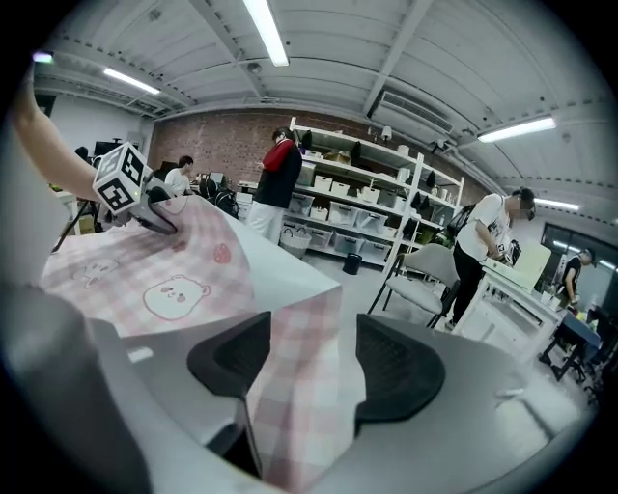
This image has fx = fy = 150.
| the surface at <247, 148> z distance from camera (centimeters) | 239 |
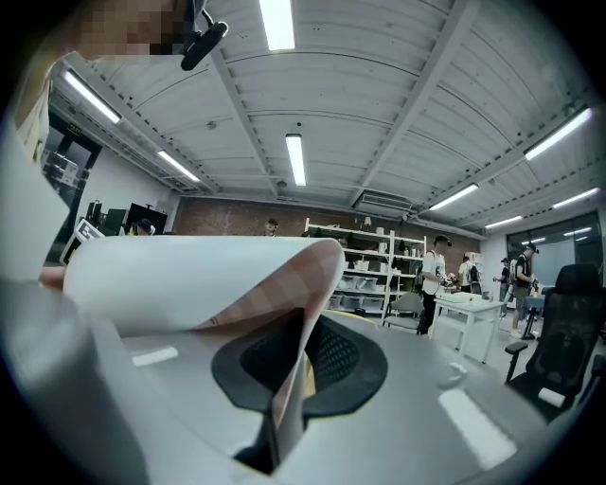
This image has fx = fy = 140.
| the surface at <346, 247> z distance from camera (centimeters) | 304 |
